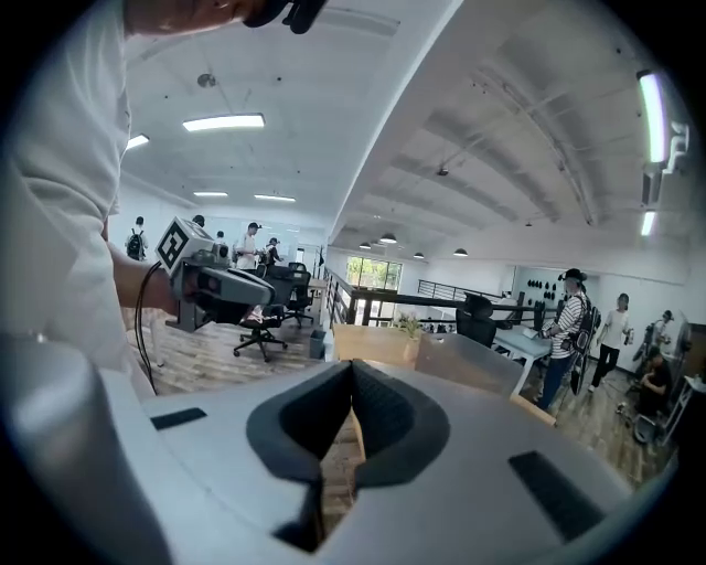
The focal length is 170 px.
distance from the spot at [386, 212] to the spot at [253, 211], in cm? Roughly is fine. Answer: 479 cm
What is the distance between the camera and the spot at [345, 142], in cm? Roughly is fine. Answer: 284 cm
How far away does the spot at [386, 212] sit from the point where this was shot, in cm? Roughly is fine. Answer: 577 cm
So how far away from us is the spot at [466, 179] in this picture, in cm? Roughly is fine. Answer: 320 cm
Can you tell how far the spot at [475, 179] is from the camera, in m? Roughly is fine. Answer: 3.05 m
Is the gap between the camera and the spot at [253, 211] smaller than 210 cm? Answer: no
